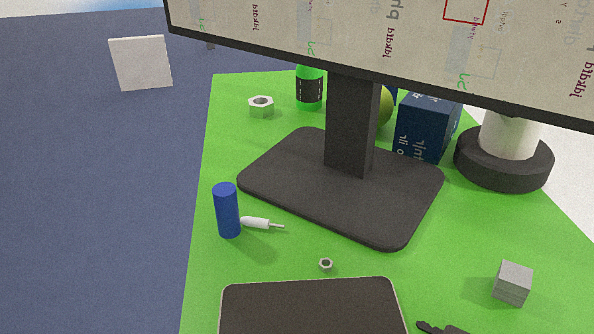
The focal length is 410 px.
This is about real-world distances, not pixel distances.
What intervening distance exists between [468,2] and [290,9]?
176 millimetres

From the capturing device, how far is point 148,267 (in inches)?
59.04

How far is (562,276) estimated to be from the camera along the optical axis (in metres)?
0.39

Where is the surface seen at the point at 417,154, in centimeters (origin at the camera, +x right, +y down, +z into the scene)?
(15.9, -1.6, 54.3)

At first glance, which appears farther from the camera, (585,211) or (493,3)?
(585,211)

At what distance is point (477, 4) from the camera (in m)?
0.33

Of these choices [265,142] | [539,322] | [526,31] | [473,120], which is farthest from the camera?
[473,120]

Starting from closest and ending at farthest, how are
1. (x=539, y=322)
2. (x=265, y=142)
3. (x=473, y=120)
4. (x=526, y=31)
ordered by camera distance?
(x=526, y=31) → (x=539, y=322) → (x=265, y=142) → (x=473, y=120)

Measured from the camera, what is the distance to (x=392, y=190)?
0.48 meters

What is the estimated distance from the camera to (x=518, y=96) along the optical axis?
34.3 cm

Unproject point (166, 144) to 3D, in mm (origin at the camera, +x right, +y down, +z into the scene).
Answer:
(-695, -122, 2188)

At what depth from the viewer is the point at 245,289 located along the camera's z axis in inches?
14.48

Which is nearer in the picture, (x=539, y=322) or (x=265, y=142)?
(x=539, y=322)

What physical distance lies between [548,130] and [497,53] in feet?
1.14

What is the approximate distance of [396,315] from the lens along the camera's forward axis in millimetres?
345

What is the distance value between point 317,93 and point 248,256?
32.4cm

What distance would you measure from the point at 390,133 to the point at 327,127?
154mm

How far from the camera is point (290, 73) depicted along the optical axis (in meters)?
0.79

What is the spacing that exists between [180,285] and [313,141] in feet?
3.49

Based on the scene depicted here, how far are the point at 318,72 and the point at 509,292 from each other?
402 mm

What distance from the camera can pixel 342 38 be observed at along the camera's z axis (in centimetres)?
40.8

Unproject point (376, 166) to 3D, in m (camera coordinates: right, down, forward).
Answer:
(0.100, 0.000, 0.519)

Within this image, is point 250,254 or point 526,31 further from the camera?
point 250,254
